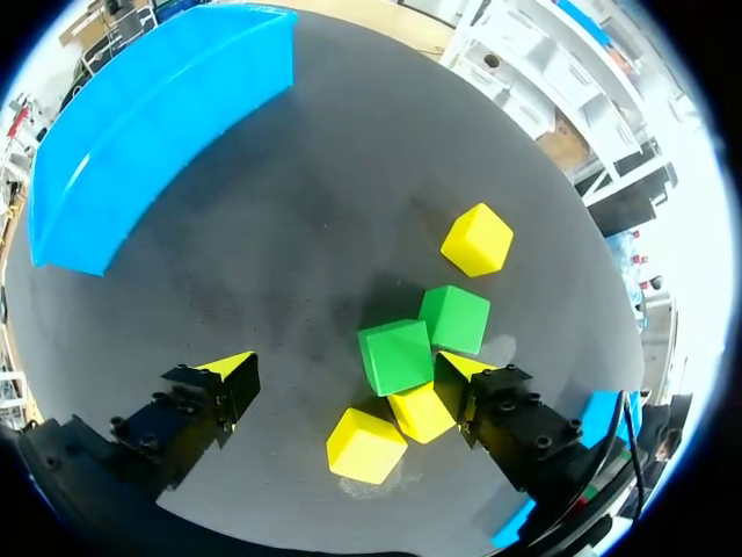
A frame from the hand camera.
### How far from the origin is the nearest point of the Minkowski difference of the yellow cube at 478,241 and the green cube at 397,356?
0.048 m.

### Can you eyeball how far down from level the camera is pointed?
76 deg.

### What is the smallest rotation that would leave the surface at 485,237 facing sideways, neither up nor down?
85 deg.

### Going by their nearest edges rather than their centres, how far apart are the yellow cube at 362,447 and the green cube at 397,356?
0.017 m.

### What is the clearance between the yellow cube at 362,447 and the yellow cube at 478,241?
0.097 m.

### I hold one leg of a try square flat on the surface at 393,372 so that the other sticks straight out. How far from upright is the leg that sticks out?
1 deg.

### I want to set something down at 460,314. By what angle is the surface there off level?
1 deg.

